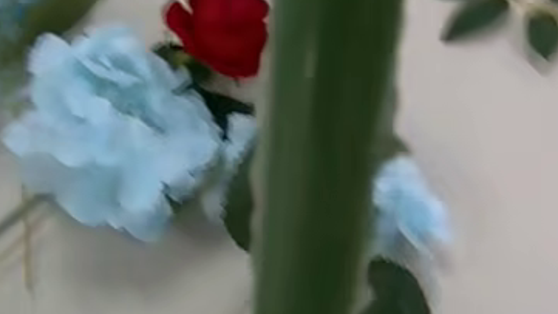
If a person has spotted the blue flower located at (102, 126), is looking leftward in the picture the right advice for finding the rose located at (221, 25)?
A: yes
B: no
B
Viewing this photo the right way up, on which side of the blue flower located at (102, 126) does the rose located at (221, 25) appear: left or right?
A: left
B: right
B
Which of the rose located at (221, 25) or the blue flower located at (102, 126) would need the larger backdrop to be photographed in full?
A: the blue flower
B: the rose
A
